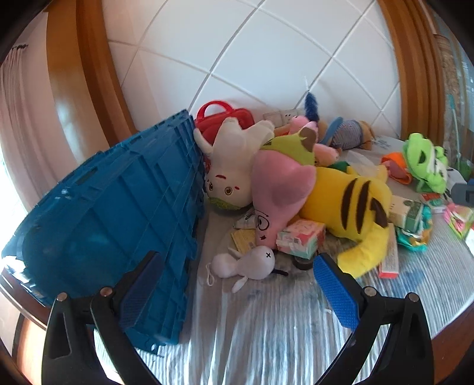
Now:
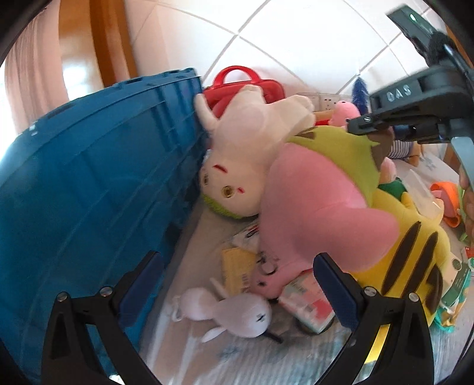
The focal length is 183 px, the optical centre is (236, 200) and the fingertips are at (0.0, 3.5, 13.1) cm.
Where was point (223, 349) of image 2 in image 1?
[249, 293]
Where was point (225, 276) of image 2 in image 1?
[237, 246]
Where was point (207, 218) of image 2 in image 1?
[214, 216]
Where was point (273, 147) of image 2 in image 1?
[253, 156]
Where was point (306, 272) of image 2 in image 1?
[289, 224]
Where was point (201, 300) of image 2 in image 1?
[226, 259]
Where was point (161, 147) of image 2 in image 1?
[185, 166]
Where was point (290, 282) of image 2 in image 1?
[280, 231]
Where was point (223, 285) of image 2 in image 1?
[237, 250]
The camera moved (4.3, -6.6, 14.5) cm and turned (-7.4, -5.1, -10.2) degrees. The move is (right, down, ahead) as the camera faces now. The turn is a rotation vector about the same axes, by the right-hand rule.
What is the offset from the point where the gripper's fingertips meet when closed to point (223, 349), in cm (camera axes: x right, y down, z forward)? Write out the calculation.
In image 1: (249, 293)
Lens distortion: too large to triangulate
Depth ≈ 19.0 cm
Right of the camera ≈ -1.8 cm
Down from the camera ≈ 20.8 cm
From the fingertips = (right, down, depth) − fingertips = (-1.8, 20.8, 19.0) − (0.0, 3.5, 13.1) = (-1.8, 17.3, 5.9) cm
If I closed now, would that point be between the fingertips? no
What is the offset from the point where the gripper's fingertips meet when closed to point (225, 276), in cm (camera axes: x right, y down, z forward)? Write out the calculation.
In image 1: (237, 246)
Lens distortion: too large to triangulate
Depth ≈ 27.7 cm
Right of the camera ≈ -1.8 cm
Down from the camera ≈ 12.3 cm
From the fingertips = (right, down, depth) − fingertips = (-1.8, 12.3, 27.7) − (0.0, 3.5, 13.1) = (-1.8, 8.8, 14.6) cm
If I closed now, would that point be between the fingertips? no
